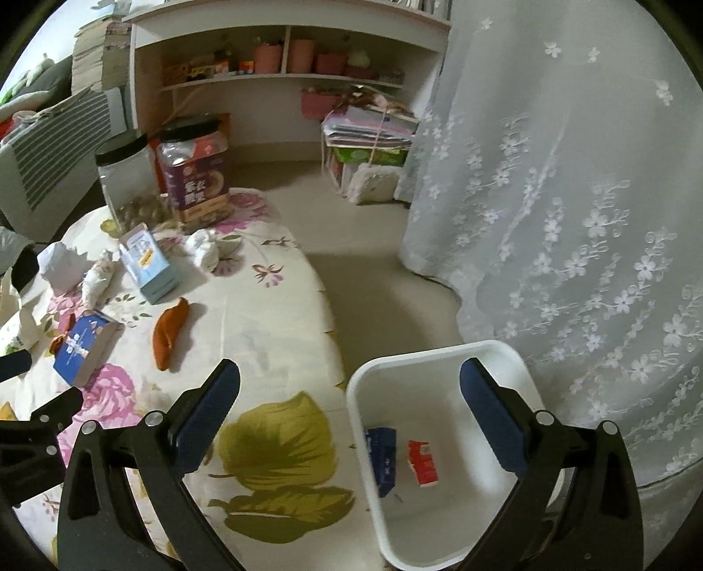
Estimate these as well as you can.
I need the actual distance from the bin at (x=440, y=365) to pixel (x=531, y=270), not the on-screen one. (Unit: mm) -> 251
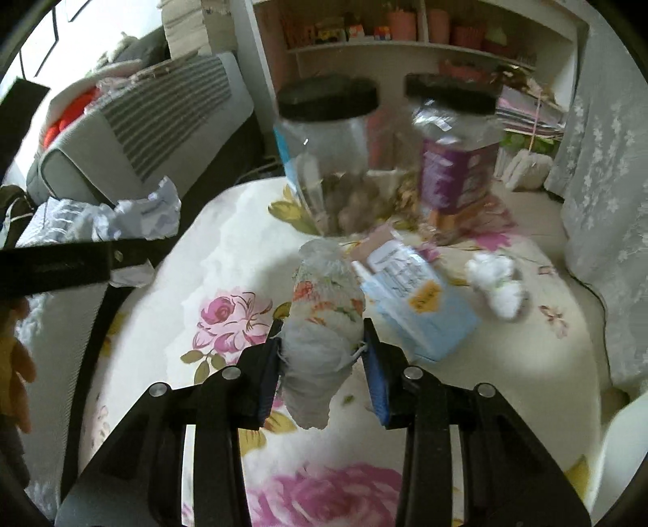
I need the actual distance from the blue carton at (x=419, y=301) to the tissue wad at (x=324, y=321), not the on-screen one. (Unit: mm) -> 117
